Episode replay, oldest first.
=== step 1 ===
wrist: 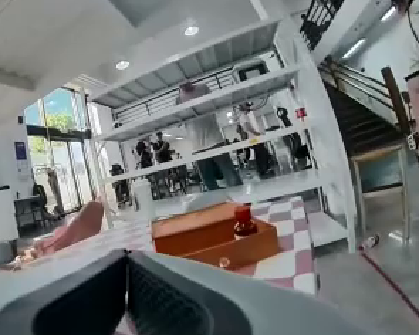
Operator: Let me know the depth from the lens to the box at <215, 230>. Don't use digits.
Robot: fifty-three centimetres
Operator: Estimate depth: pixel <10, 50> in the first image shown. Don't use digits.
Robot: one hundred fifty-seven centimetres
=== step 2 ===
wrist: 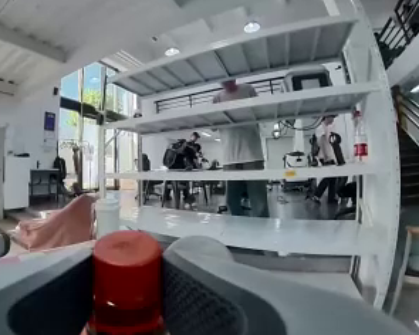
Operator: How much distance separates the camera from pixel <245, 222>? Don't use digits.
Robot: one hundred seventy centimetres
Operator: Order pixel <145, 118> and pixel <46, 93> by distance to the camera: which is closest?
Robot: pixel <145, 118>
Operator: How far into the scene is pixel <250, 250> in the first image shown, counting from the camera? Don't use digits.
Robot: forty-two centimetres
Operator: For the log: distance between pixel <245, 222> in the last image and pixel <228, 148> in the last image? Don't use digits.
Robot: sixty-seven centimetres
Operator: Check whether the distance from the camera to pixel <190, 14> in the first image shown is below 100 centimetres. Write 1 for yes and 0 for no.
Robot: 0
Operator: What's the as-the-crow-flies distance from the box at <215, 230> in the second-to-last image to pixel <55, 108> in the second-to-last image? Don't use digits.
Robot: six hundred forty-four centimetres
